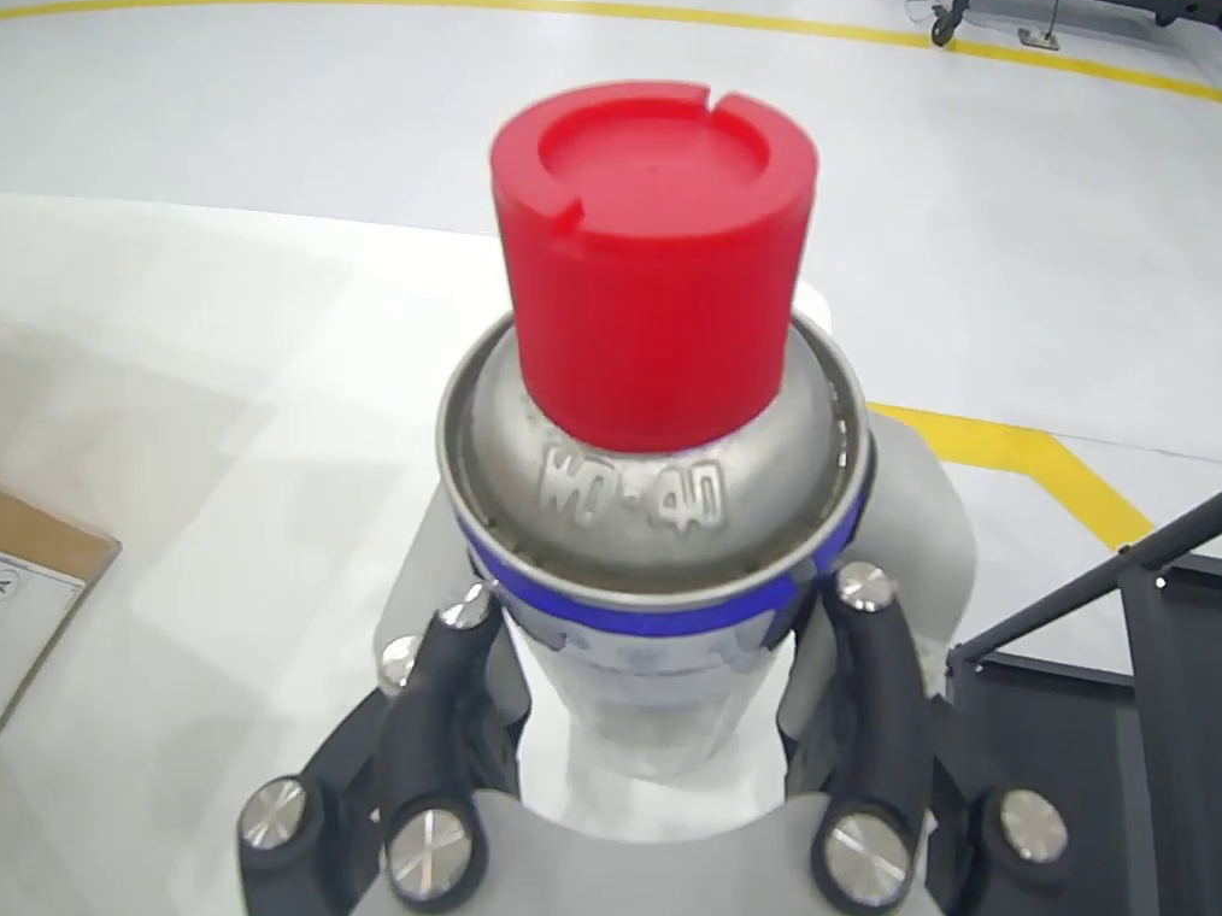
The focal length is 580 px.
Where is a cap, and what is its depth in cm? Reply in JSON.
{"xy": [651, 216], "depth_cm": 5.5}
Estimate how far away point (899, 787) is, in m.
0.06
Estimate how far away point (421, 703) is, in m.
0.07
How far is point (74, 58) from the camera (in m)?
1.71
